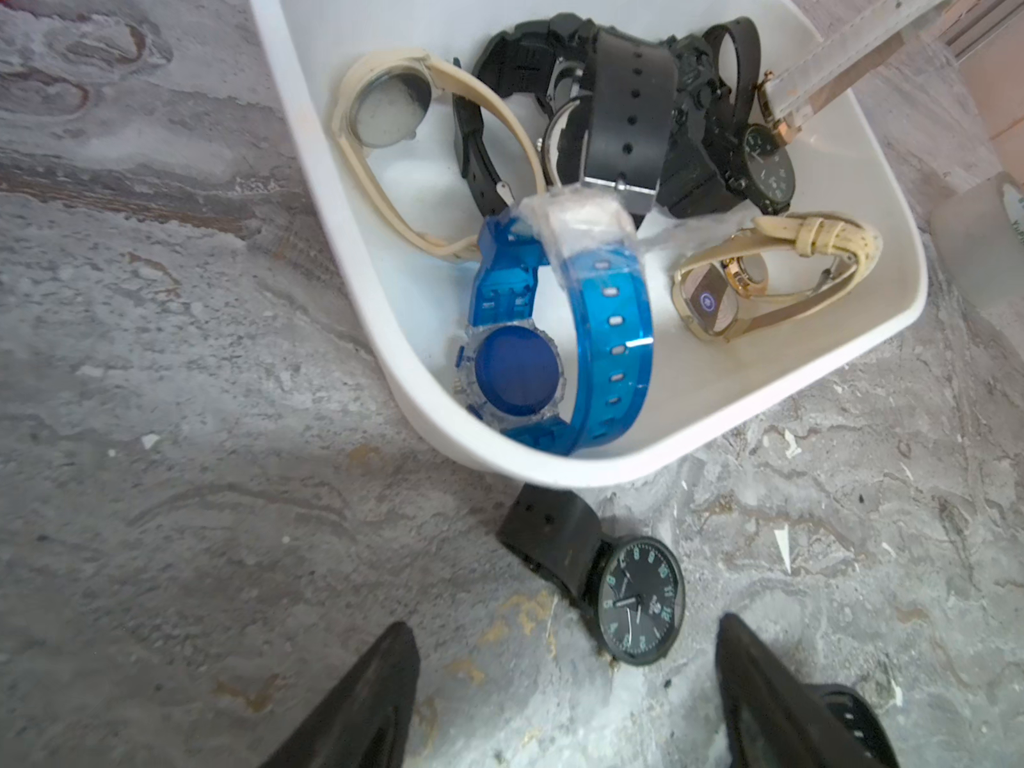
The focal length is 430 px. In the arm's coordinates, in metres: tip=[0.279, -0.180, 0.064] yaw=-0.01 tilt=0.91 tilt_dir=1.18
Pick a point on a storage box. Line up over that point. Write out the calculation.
Storage box: pixel (629, 459)
Going straight down, the gripper lands at: (498, 613)
Error right in the image ≈ 0.008 m
Error up in the image ≈ 0.035 m
Image right, in the arm's axes = (cos(yaw), sin(yaw)) = (cos(-0.01), sin(-0.01)) = (1.000, -0.010)
Image up, in the arm's axes = (-sin(yaw), cos(yaw)) = (0.010, 1.000)
Move = error right × image right + error up × image up = 0.008 × (1.000, -0.010) + 0.035 × (0.010, 1.000) = (0.008, 0.035) m
Target = tip + move = (0.279, -0.180) + (0.008, 0.035) = (0.287, -0.145) m
Distance to move = √(0.008² + 0.035²) = 0.036 m
Lined up before moving (within 0.02 m)? 0.036 ≥ 0.02, so no
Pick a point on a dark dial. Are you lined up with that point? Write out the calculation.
Dark dial: pixel (640, 603)
Going straight down, the gripper lands at: (498, 613)
Error right in the image ≈ 0.049 m
Error up in the image ≈ 0.001 m
Image right, in the arm's axes = (cos(yaw), sin(yaw)) = (cos(-0.01), sin(-0.01)) = (1.000, -0.010)
Image up, in the arm's axes = (-sin(yaw), cos(yaw)) = (0.010, 1.000)
Move = error right × image right + error up × image up = 0.049 × (1.000, -0.010) + 0.001 × (0.010, 1.000) = (0.049, 0.001) m
Target = tip + move = (0.279, -0.180) + (0.049, 0.001) = (0.328, -0.179) m
Distance to move = √(0.049² + 0.001²) = 0.049 m
Lined up (within 0.02 m)? 0.049 ≥ 0.02, so no
